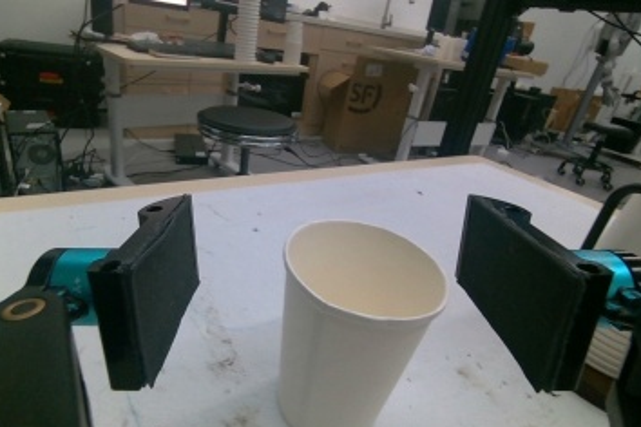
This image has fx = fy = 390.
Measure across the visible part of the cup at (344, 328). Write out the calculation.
Actual span ≈ 6.0 cm
Edge pixels: (283, 325), (424, 332)
Apparent span = √((424 - 283)² + (332 - 325)²) = 141 px
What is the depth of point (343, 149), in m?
2.804
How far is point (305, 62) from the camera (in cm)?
282.3
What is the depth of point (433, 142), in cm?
237.1
